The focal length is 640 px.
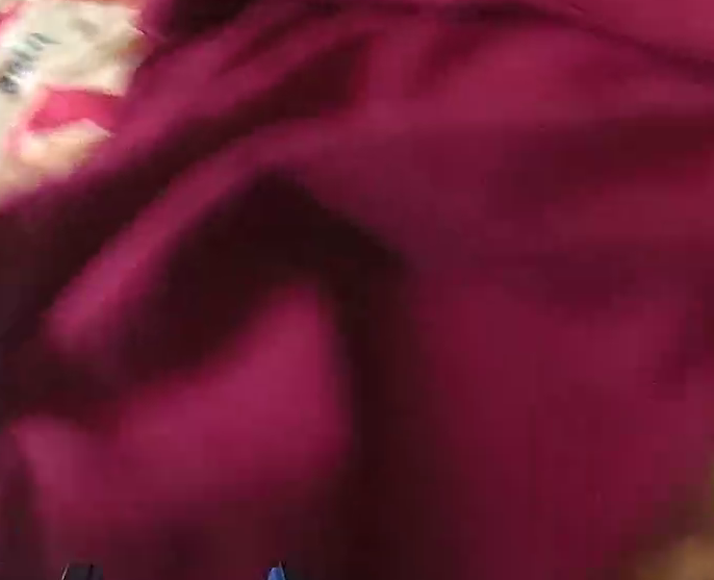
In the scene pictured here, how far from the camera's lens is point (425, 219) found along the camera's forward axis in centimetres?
18.5

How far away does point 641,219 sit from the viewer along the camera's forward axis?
0.546 ft

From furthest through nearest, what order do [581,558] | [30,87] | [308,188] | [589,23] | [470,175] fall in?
1. [30,87]
2. [589,23]
3. [308,188]
4. [470,175]
5. [581,558]

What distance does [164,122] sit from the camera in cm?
24.1

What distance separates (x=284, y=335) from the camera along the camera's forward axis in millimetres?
182

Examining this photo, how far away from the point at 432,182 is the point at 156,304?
9.1 centimetres

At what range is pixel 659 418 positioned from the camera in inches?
6.11

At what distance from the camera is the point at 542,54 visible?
234 millimetres

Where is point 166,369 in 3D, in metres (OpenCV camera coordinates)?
(-0.058, 0.024, 0.189)

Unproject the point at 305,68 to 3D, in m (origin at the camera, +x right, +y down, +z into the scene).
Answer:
(-0.016, -0.090, 0.248)

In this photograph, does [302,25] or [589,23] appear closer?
[589,23]

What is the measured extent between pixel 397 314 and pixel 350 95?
0.347 feet

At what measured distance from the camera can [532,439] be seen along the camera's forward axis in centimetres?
16.2

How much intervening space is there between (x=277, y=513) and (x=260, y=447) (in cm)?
1.8

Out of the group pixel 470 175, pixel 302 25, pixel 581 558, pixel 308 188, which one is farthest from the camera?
pixel 302 25

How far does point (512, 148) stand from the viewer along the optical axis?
17.7 cm

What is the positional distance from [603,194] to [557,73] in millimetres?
74

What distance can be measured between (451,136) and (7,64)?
12.41 inches

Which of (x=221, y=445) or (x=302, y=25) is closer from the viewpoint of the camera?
(x=221, y=445)

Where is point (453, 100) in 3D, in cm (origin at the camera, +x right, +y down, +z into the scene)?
(3.9, -7.2, 23.5)

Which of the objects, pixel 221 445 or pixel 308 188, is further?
pixel 308 188

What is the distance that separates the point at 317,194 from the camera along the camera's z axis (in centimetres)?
19.7

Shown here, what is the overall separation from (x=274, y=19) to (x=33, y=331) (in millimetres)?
170
